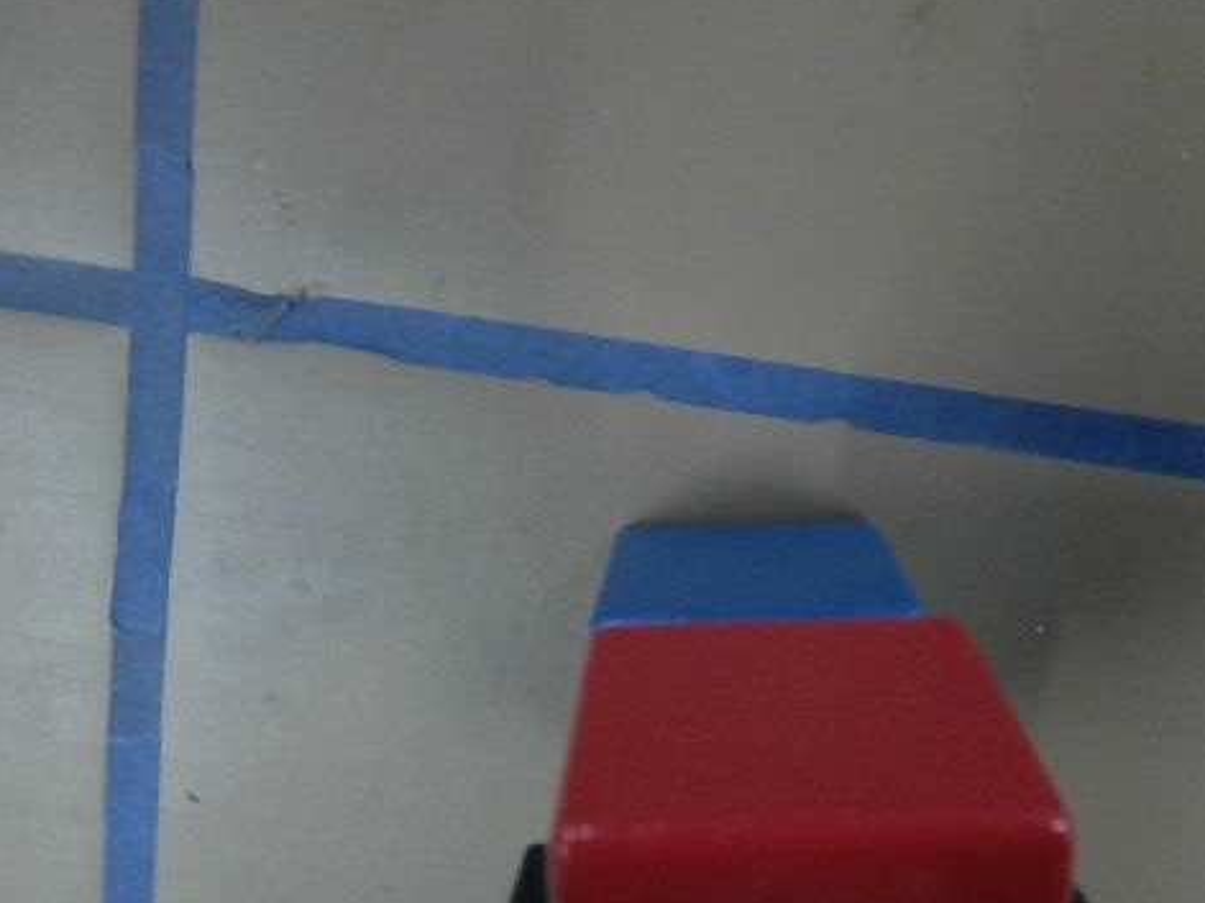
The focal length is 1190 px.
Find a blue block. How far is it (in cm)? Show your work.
Location: (756, 574)
Edge pixels: (605, 577), (899, 563)
Size in the image = sqrt((899 - 605)**2 + (577 - 563)**2) = 294 px
Physical size ~ 4.8 cm
Distance = focal length * physical size / size in the image = 1190 * 4.8 / 294 = 19.4 cm
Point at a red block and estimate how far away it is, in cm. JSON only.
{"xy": [807, 809], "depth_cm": 11.4}
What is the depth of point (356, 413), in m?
0.214
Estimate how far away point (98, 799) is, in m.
0.232
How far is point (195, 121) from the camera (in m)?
0.203
